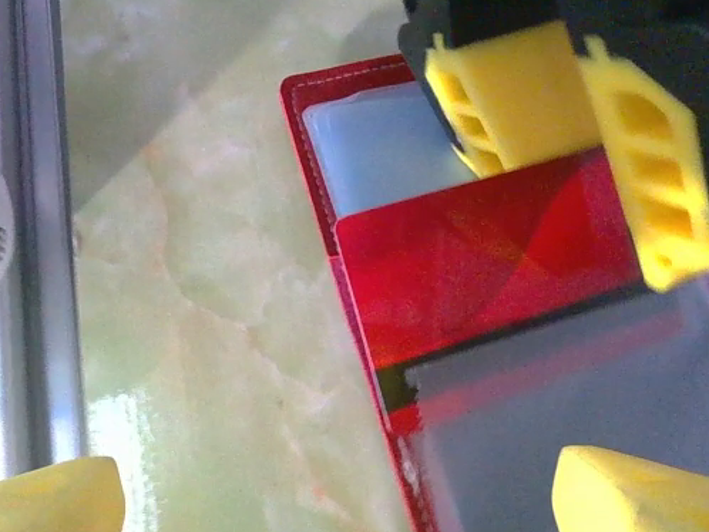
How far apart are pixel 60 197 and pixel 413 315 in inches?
4.36

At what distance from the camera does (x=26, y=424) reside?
0.459ft

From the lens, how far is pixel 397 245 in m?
0.130

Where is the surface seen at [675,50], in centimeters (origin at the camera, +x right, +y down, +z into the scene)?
(4.2, -2.8, 7.4)

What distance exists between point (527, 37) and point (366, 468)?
112 mm

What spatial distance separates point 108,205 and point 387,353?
9.4 centimetres

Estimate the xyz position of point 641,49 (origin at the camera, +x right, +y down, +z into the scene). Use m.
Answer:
(0.040, -0.030, 0.078)

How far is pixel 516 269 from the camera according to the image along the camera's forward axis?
0.135m

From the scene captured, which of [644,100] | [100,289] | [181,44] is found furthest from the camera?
[181,44]

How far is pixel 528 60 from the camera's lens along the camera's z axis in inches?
5.17

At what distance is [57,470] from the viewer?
3.22 inches

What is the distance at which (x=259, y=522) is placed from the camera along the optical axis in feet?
0.450

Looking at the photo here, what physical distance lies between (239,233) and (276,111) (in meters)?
0.043

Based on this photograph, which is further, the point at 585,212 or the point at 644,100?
the point at 585,212

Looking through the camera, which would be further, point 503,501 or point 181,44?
point 181,44

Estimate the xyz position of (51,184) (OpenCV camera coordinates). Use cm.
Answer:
(-9.1, -2.5, 16.2)

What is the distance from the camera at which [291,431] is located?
0.145m

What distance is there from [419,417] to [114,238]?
0.099 meters

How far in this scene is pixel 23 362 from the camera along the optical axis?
0.476ft

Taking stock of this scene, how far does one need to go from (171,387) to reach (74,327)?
3.2cm

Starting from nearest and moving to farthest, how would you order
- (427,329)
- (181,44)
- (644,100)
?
(644,100) → (427,329) → (181,44)

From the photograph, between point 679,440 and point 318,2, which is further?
point 318,2

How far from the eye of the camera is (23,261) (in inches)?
6.07
